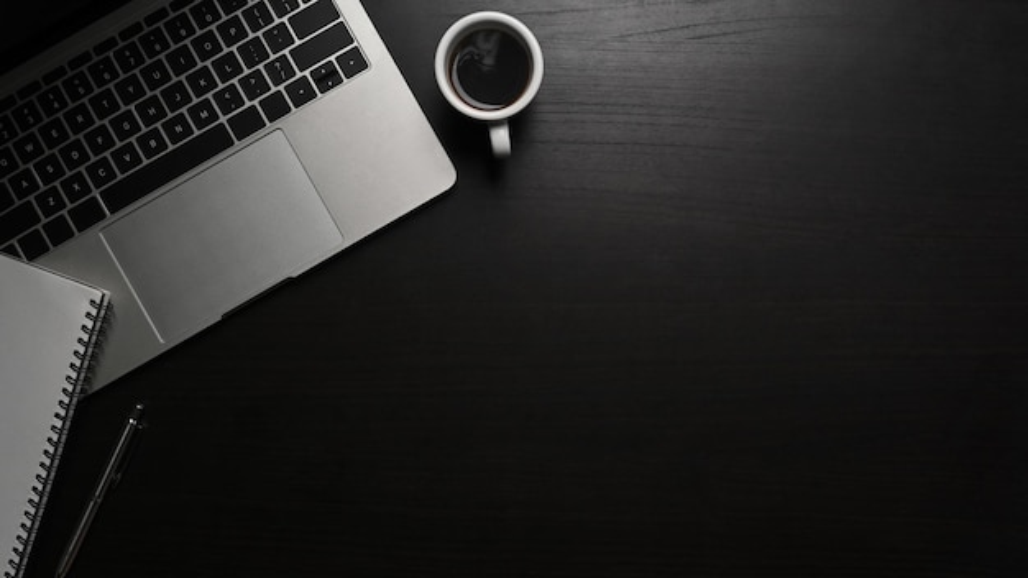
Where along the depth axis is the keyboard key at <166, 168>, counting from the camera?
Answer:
100.0 cm
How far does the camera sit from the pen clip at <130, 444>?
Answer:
100.7 cm
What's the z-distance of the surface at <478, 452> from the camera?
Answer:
100.8 cm
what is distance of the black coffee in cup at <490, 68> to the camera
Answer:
99.5 cm
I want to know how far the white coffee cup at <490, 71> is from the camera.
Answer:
99.5 cm
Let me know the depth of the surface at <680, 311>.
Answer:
101.3 cm
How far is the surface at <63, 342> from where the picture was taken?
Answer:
98.2 cm
